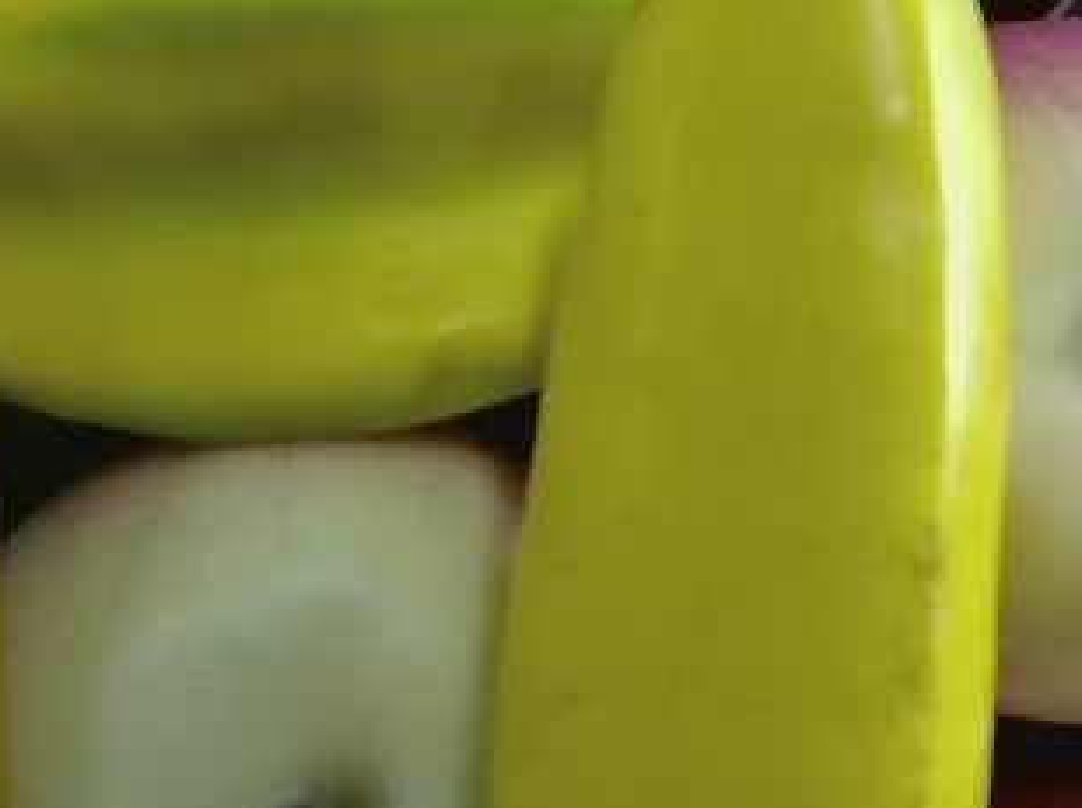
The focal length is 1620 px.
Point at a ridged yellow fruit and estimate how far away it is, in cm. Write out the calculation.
Position in the image: (744, 722)
Edges: (539, 432), (998, 453)
Size in pixels = √((998 - 539)² + (453 - 432)²) = 459 px
Actual size ≈ 3.7 cm
Distance from the camera = focal length × actual size / size in pixels = 1620 × 3.7 / 459 = 13.1 cm
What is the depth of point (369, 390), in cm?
16.2
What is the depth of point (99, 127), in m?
0.159
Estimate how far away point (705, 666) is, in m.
0.124
